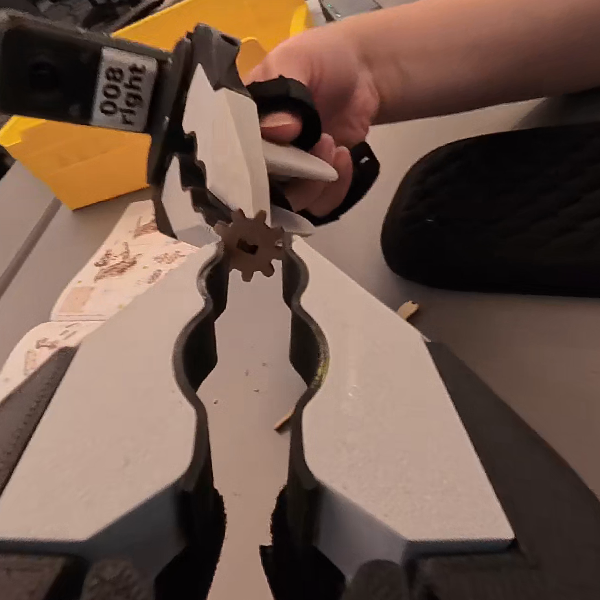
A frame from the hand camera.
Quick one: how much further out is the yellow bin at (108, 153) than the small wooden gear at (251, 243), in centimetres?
33.9 cm

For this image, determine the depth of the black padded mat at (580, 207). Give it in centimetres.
28.3 cm

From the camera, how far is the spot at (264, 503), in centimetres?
25.1 cm

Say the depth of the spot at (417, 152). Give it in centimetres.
40.0 cm

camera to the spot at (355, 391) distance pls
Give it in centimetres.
8.6 cm

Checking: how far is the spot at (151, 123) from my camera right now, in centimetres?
27.9 cm

